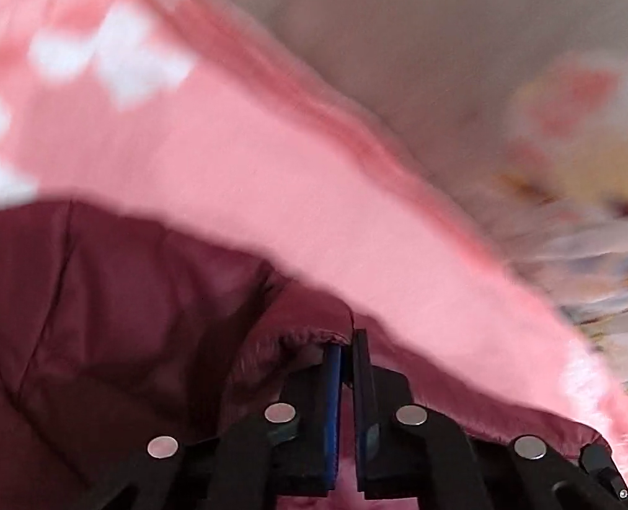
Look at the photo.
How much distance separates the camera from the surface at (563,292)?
0.354m
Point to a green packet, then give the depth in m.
I can't tell, because I don't see any green packet.
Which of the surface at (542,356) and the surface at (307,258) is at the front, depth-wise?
the surface at (307,258)
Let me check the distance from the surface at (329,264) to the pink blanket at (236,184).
0.075m
